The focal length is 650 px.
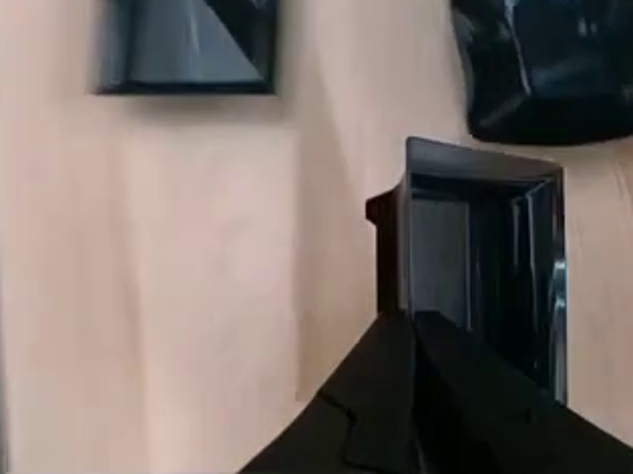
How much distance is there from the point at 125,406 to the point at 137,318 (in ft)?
0.10

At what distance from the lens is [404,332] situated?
0.309 feet

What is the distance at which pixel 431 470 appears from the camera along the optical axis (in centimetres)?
8.6

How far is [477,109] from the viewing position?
0.617 ft

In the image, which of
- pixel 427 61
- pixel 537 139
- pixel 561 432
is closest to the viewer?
pixel 561 432

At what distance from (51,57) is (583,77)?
0.18m

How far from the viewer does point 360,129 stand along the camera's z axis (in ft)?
0.71

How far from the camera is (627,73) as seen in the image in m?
0.18

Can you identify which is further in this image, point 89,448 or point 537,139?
point 89,448

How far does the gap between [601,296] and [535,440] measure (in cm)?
15.0

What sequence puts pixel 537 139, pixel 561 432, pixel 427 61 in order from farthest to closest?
pixel 427 61 > pixel 537 139 > pixel 561 432

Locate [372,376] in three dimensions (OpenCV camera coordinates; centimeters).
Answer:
(0.7, 1.7, 7.9)

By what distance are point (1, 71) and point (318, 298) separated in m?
0.14

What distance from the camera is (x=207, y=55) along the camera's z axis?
0.724ft

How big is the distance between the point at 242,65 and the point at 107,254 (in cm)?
7.9

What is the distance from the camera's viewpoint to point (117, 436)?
0.22 m

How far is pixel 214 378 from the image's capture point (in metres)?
0.21

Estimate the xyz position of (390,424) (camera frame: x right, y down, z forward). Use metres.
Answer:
(0.008, 0.019, 0.067)

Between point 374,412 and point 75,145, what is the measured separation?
0.19 metres

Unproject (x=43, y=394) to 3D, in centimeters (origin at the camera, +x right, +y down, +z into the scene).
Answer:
(-9.1, 5.3, 22.4)

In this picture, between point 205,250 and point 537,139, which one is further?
point 205,250

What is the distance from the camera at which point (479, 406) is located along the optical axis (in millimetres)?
71

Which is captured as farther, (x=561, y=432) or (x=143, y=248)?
(x=143, y=248)
